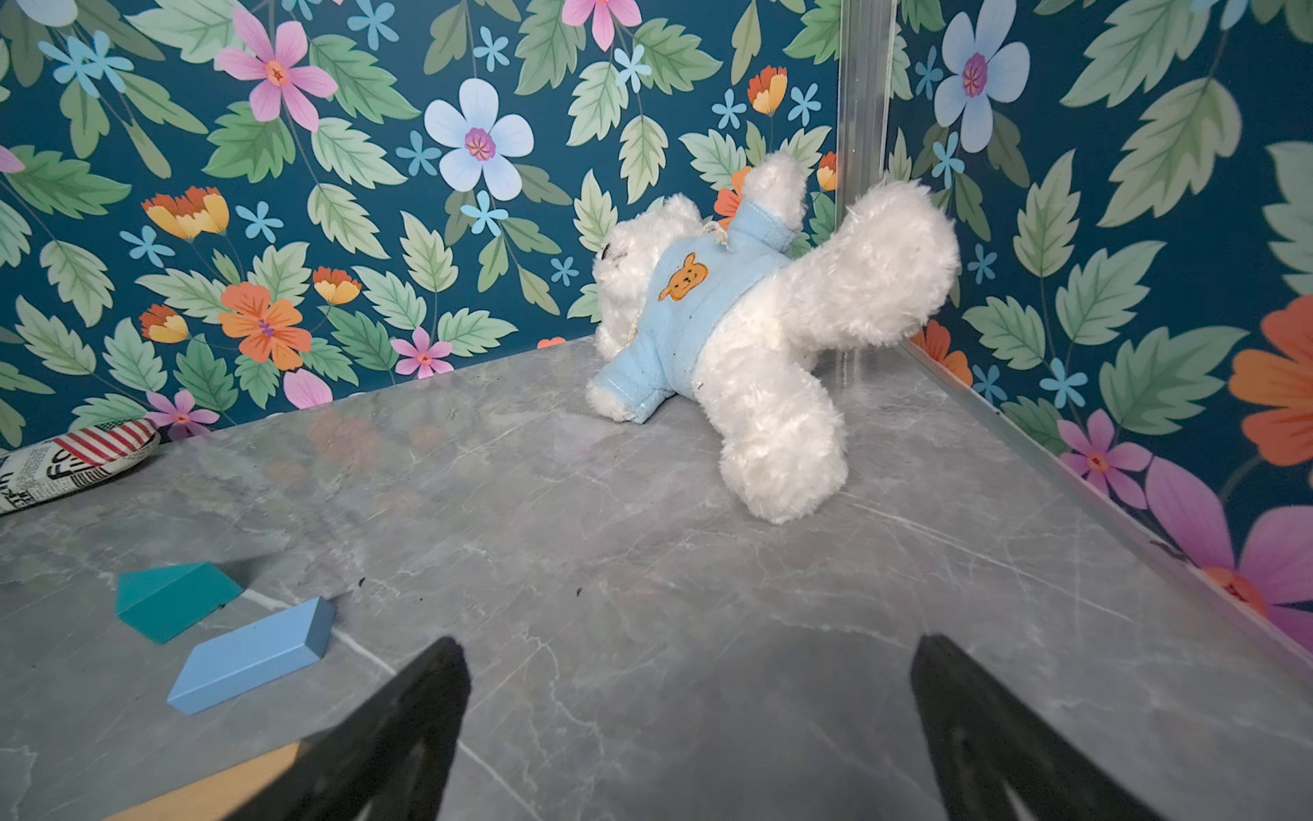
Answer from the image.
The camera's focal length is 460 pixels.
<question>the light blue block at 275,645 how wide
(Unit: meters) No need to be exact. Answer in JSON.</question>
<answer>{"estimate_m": 0.03}</answer>
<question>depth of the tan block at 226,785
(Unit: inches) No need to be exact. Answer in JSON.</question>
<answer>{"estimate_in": 7}</answer>
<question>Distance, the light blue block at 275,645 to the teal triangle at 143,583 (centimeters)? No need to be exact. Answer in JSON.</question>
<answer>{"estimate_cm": 11}</answer>
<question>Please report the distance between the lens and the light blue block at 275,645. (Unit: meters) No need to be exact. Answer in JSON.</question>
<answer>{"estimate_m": 0.23}</answer>
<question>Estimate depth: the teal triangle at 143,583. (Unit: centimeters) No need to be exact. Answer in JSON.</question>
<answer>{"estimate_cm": 26}</answer>
